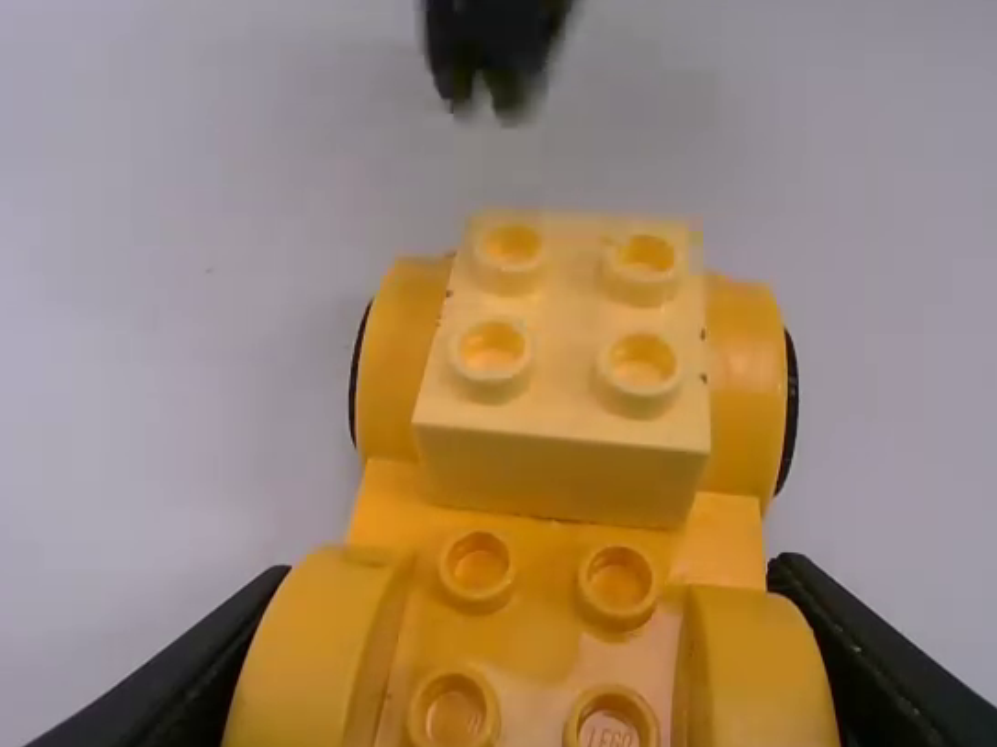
How far would my fingertips travel in a straight line to get to the studded block at [560, 470]? Give it in inches. Round it. Use a full sentence.
Measured from the fingertips, the studded block at [560, 470] is 1 inch away.
